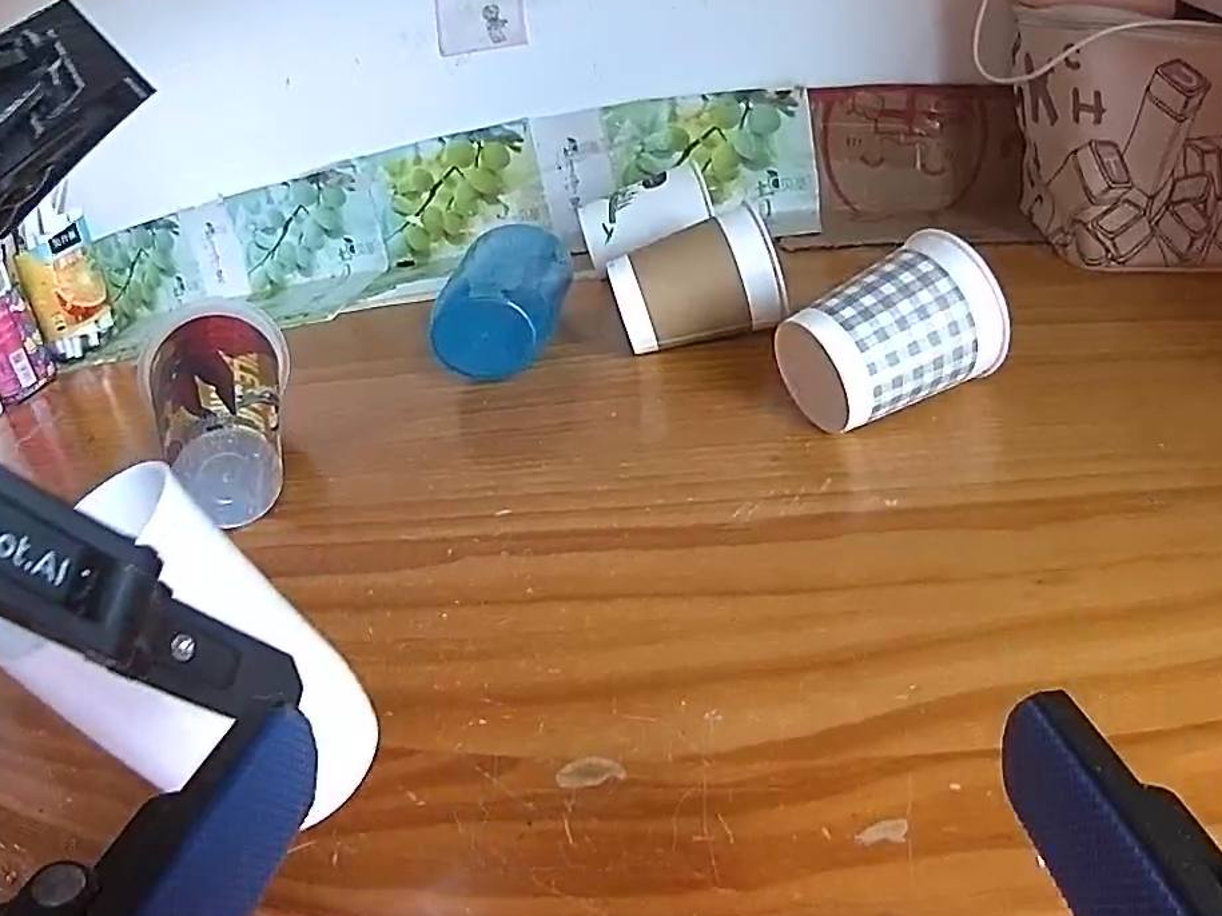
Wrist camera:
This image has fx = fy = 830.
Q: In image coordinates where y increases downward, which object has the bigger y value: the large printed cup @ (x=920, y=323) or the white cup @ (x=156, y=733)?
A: the white cup
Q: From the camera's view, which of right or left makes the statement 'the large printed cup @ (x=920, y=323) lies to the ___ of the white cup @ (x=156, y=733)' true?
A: right
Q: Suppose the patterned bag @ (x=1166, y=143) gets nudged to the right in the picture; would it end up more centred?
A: no
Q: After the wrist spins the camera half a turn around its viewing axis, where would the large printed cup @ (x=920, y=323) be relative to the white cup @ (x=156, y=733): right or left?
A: left
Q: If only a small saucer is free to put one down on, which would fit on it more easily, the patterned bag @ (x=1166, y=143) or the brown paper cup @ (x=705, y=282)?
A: the brown paper cup
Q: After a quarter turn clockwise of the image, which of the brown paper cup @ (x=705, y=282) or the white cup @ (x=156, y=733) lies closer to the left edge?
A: the white cup
